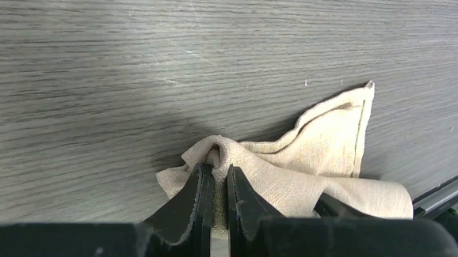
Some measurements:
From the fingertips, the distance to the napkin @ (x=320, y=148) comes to 3.7 inches.
